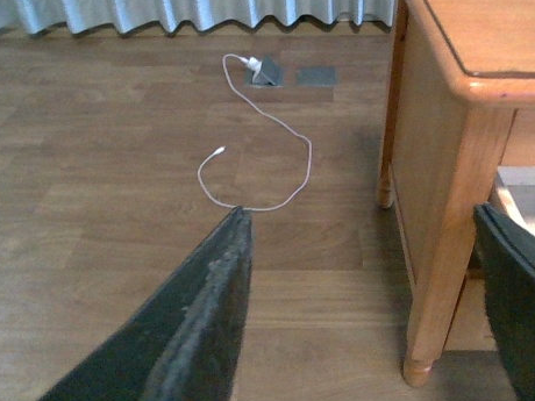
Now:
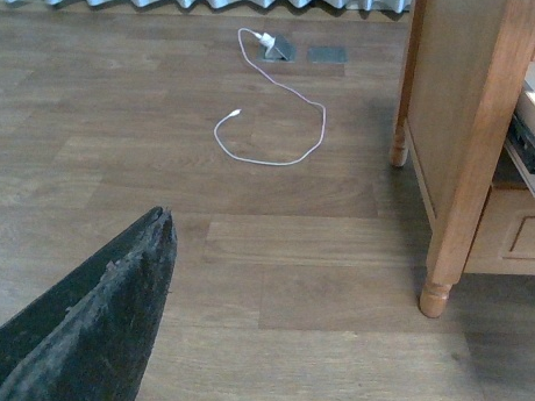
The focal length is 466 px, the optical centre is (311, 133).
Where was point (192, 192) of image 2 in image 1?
[174, 245]
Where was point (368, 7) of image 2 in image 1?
[358, 21]
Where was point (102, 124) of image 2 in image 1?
[84, 169]
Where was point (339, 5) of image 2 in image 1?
[328, 20]
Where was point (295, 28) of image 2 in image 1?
[284, 46]
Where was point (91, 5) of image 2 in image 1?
[73, 32]
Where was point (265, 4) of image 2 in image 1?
[252, 23]
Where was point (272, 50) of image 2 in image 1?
[259, 75]
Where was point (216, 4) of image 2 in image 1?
[202, 25]
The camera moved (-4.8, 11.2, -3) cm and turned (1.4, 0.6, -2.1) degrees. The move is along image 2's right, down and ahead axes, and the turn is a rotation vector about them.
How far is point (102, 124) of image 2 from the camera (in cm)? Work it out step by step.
Match in image 1: (84, 169)
Lens distortion: small
Without the rotation = (84, 169) rotated by (-1.4, -0.6, 2.1) degrees = (76, 172)
Disparity in y = 172 - 124 = 48 px
Pixels from centre = 172 - 133 = 39 px
Depth = (focal length × move down - pixels from centre × move ahead) / disparity = (466 × 11.2 - 39 × (-3)) / 48 = (5219.2 - (-117)) / 48 = 5336.2 / 48 = 111.2 cm
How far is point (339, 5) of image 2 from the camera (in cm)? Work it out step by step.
Match in image 1: (328, 20)
Lens distortion: small
Without the rotation = (328, 20) rotated by (-1.4, -0.6, 2.1) degrees = (327, 33)
Disparity in y = 33 - 5 = 28 px
Pixels from centre = 33 - 133 = -100 px
Depth = (focal length × move down - pixels from centre × move ahead) / disparity = (466 × 11.2 - (-100) × (-3)) / 28 = (5219.2 - 300) / 28 = 4919.2 / 28 = 175.7 cm
